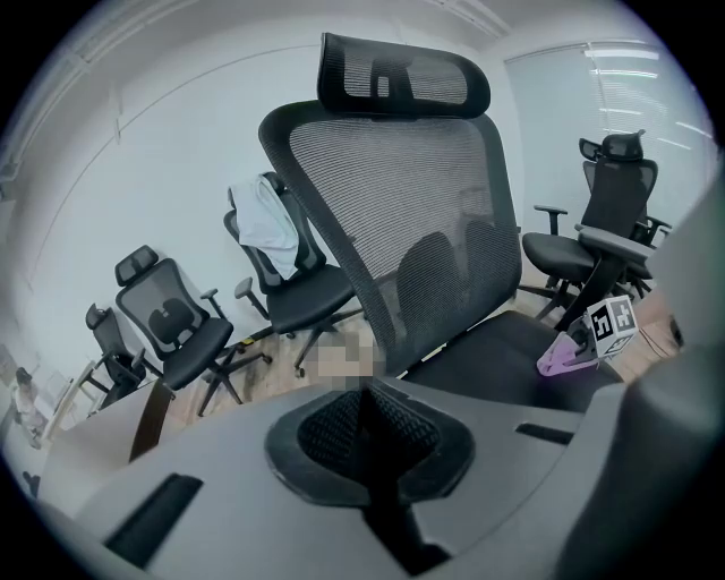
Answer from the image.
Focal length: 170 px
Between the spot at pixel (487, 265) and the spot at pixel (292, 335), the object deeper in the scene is the spot at pixel (292, 335).
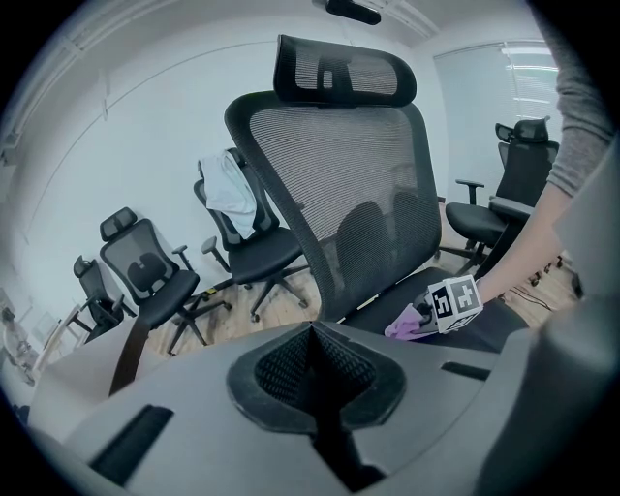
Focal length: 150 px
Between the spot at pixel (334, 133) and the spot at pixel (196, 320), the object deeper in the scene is the spot at pixel (196, 320).
